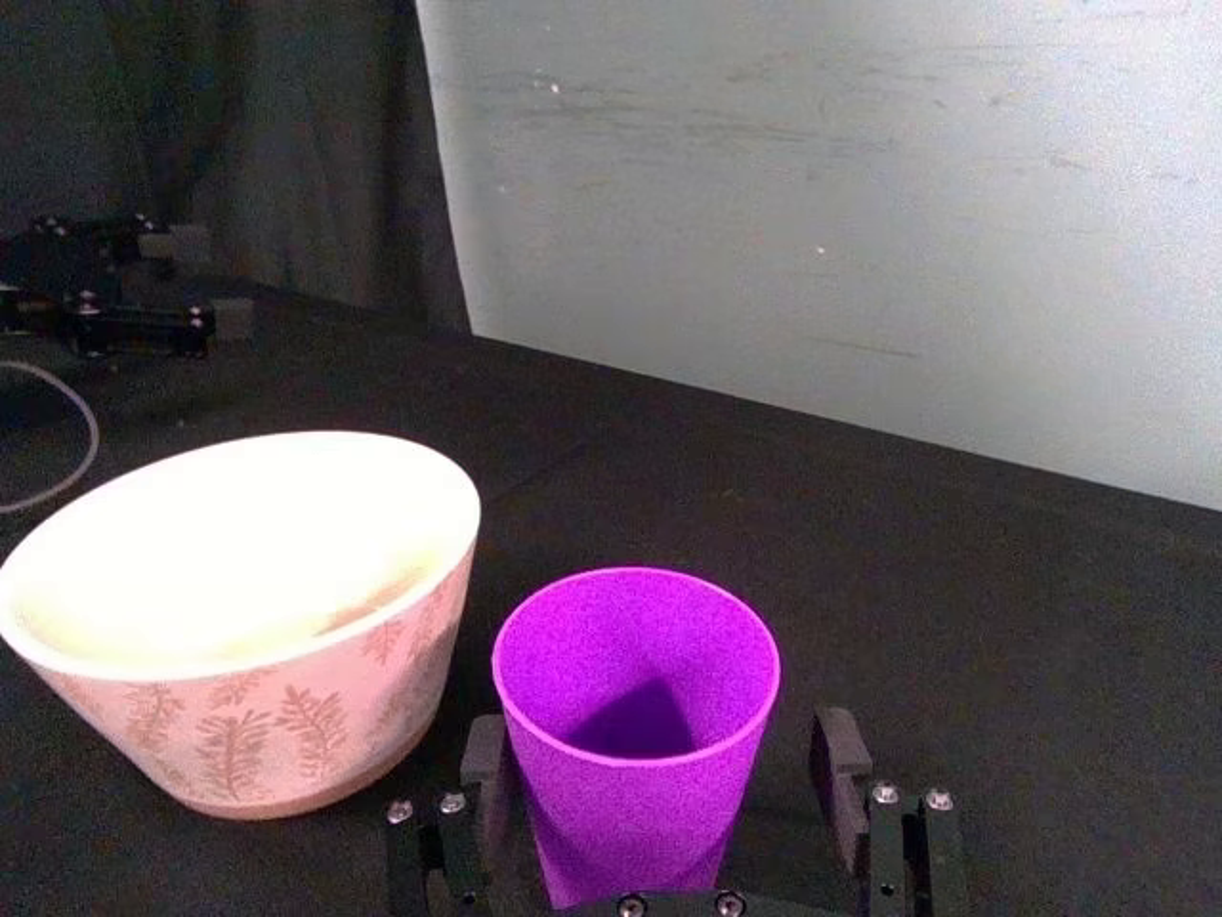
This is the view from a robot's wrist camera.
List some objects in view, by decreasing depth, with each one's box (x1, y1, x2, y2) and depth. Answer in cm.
- pink bowl: [0, 432, 479, 820], 28.4 cm
- purple plastic cup: [493, 567, 781, 907], 20.1 cm

